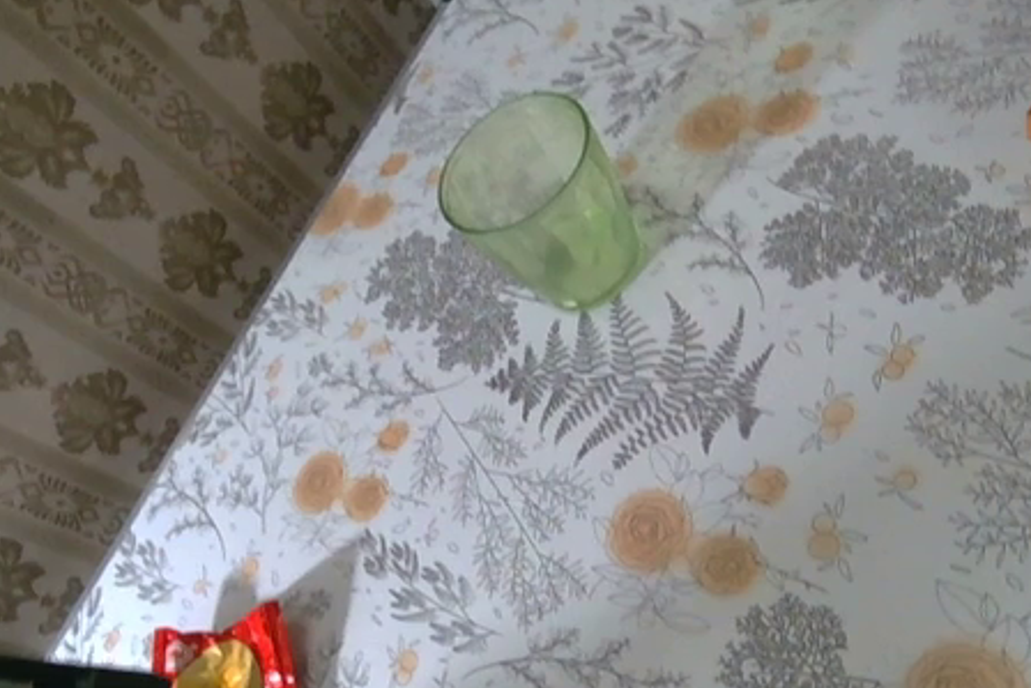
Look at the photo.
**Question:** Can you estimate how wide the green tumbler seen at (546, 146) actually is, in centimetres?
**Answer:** It's about 7.2 centimetres across.

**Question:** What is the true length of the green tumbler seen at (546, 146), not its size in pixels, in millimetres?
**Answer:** around 112 millimetres

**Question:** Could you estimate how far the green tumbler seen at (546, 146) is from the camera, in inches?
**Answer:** 17.5 inches or so.

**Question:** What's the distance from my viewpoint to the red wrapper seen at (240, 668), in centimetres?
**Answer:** It's about 48.8 centimetres away.

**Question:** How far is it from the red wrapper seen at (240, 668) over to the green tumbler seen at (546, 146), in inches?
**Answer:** It's about 12.6 inches.

